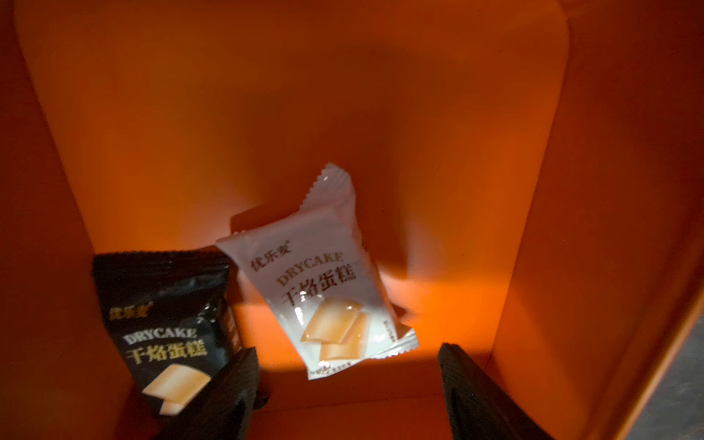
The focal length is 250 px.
Query: vertical distance from gripper axis to the black packet at column 165, row 307 (tool frame)? Use cm.
Result: up 1.6 cm
Query: How far should I advance the hand so its fingertips are level with the black packet at column 165, row 307? Use cm.
Result: 0.9 cm
Query: Find: distance between gripper tips and the white cookie packet at column 304, row 260. Use cm.
Result: 3.9 cm
Query: How far sideways must you move the gripper to be aligned with the black packet at column 165, row 307? Use cm.
Result: left 7.1 cm
